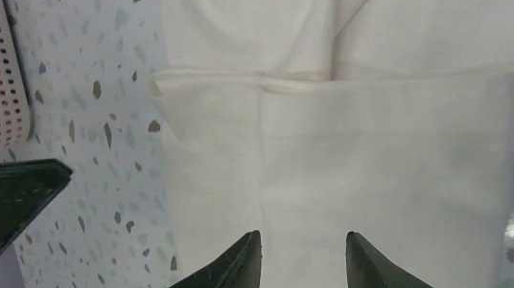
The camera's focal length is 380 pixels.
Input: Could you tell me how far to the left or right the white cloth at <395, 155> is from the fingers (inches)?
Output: right: 2.1 in
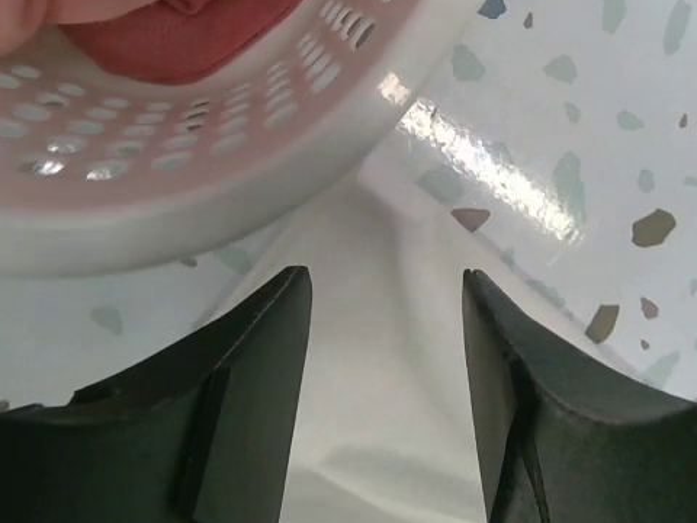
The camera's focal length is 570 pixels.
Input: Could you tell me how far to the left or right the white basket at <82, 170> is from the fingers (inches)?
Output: left: 2.2 in
